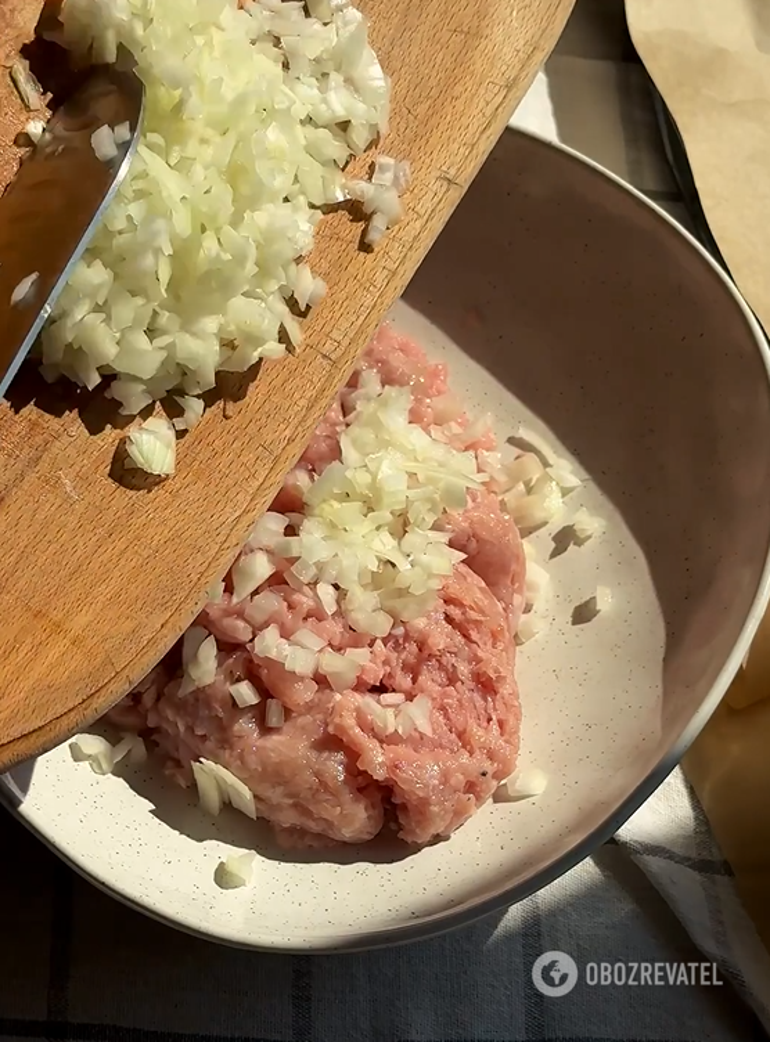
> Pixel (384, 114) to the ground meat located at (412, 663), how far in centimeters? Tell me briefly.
I'd say 15.1 cm.
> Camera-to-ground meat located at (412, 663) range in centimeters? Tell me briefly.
Maybe 41.3 cm.
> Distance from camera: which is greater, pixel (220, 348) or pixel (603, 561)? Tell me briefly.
Pixel (603, 561) sits farther back.
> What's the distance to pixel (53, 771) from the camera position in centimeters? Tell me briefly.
It's about 39.4 cm away.
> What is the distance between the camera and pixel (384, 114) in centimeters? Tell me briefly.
Estimated at 40.0 cm.
